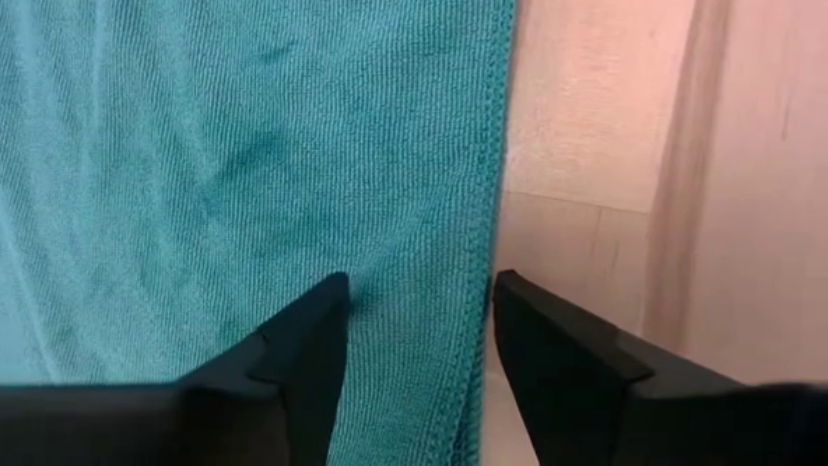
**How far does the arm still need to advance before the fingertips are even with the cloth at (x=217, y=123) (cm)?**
4cm.

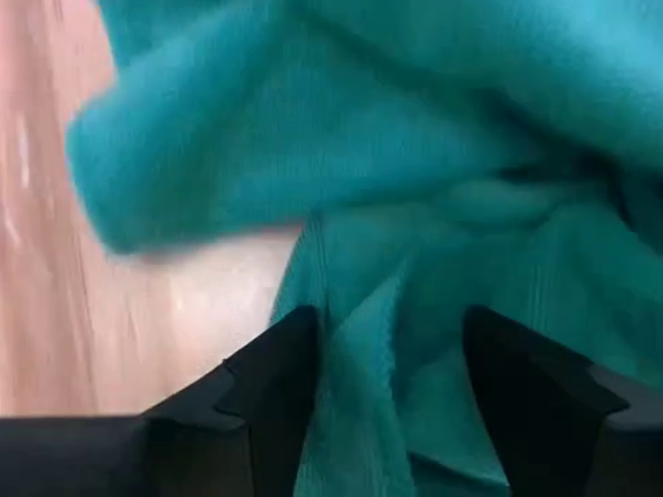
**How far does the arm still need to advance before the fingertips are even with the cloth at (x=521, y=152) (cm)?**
2cm.

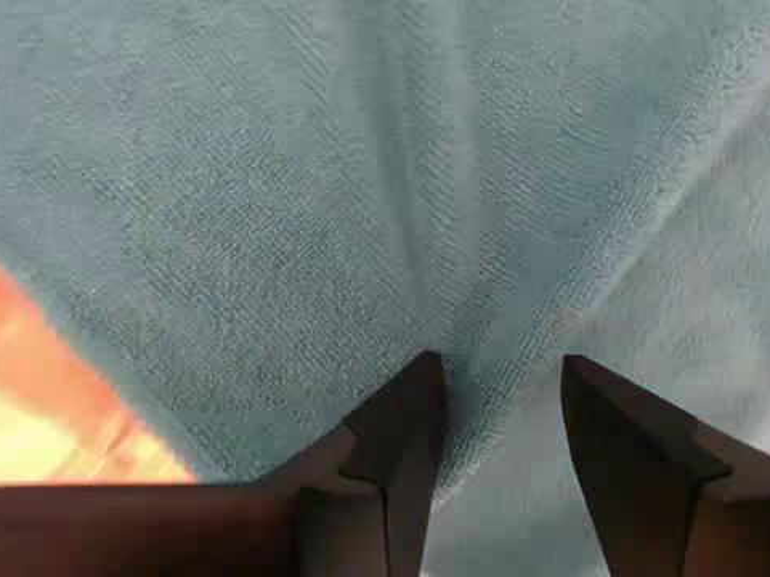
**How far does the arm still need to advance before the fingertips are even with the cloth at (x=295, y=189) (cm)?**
1cm.

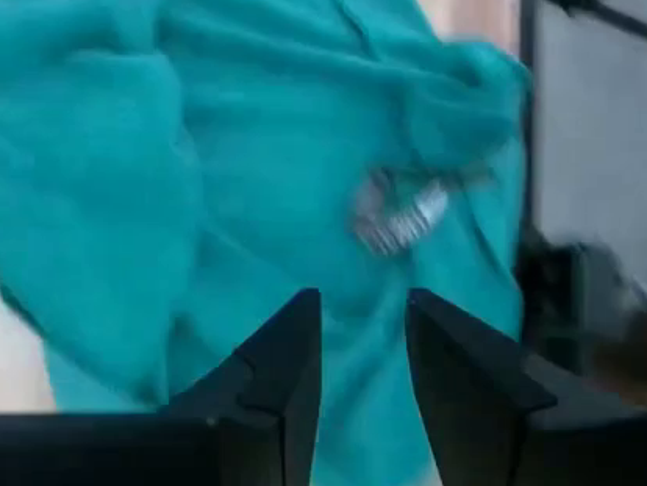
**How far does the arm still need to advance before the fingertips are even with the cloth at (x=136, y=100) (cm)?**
14cm.

